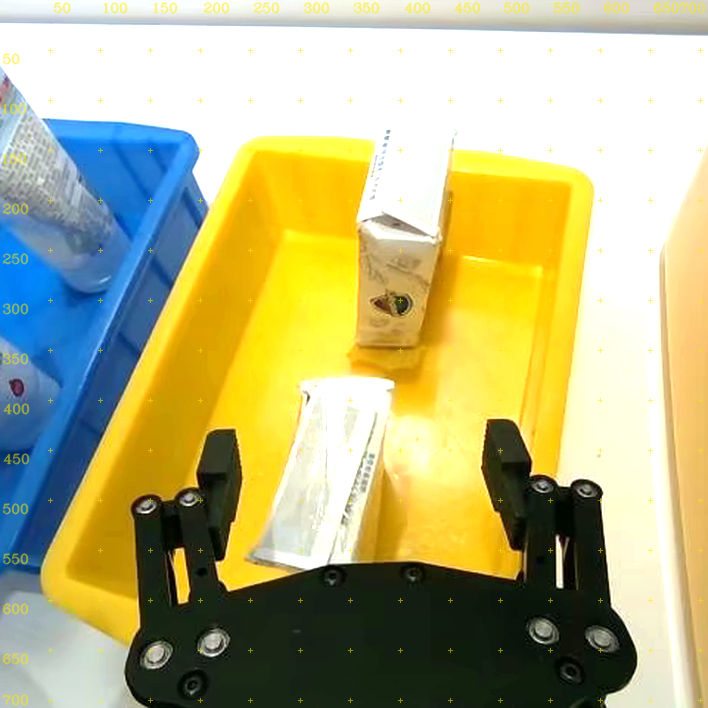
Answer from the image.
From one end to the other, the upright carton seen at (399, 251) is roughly 117 millimeters.
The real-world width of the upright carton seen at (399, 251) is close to 32 millimeters.
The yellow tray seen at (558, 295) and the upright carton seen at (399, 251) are 71 millimeters apart.
